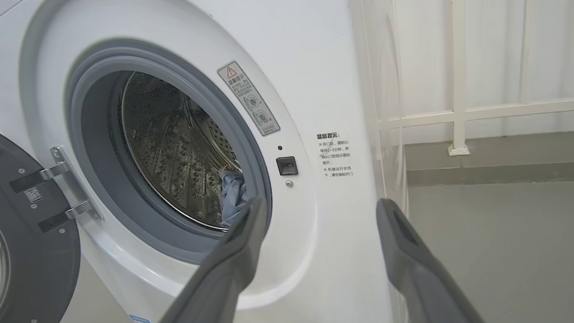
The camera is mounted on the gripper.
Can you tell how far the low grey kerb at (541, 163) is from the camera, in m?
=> 0.796 m
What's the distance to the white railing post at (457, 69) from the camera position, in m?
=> 0.822 m
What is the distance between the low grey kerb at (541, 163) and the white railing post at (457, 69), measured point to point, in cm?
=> 40.2 cm
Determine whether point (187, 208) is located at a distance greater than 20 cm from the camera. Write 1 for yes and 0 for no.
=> 1
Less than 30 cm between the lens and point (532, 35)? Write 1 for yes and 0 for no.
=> 0
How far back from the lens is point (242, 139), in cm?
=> 30.6 cm
